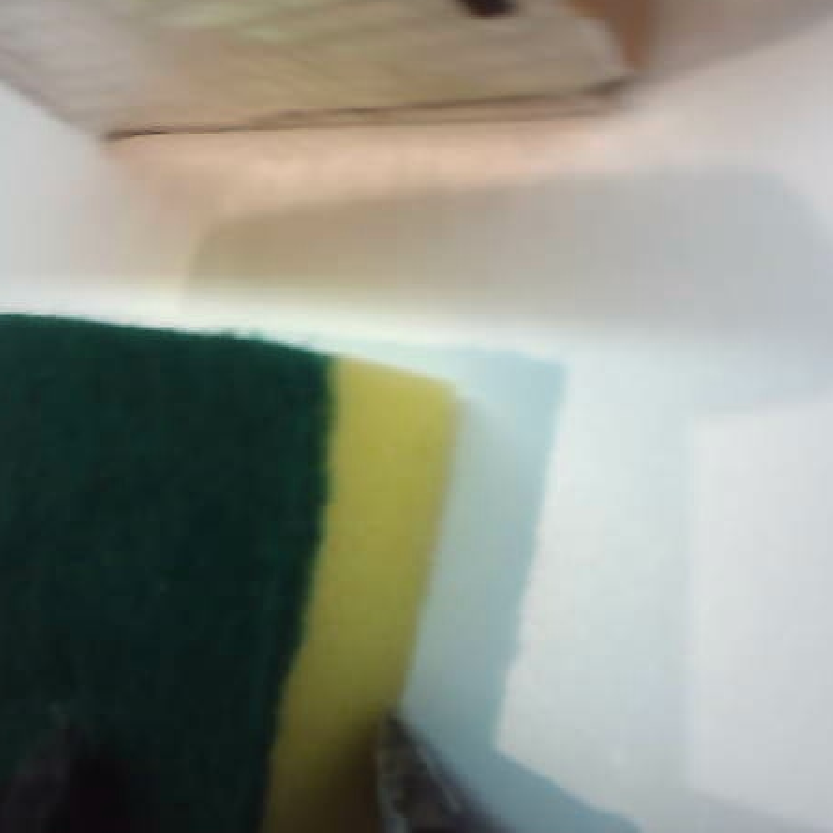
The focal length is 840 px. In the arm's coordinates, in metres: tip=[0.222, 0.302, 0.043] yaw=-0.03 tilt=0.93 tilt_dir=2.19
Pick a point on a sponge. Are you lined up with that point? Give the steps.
Sponge: pixel (143, 589)
Where the gripper would land if it went straight down: (239, 728)
Gap right in the picture ≈ -0.004 m
Gap up in the picture ≈ 0.016 m
Picture right, in the arm's axes = (cos(yaw), sin(yaw)) = (cos(-0.03), sin(-0.03)) = (1.000, -0.030)
Picture up, in the arm's axes = (-sin(yaw), cos(yaw)) = (0.030, 1.000)
Move = gap right * picture right + gap up * picture up = -0.004 * (1.000, -0.030) + 0.016 * (0.030, 1.000) = (-0.004, 0.016) m
Goal = tip + move = (0.222, 0.302) + (-0.004, 0.016) = (0.218, 0.318) m
Length of the move = sqrt((-0.004)^2 + 0.016^2) = 0.016 m
Lined up (within 0.02 m)? 0.016 < 0.02, so yes
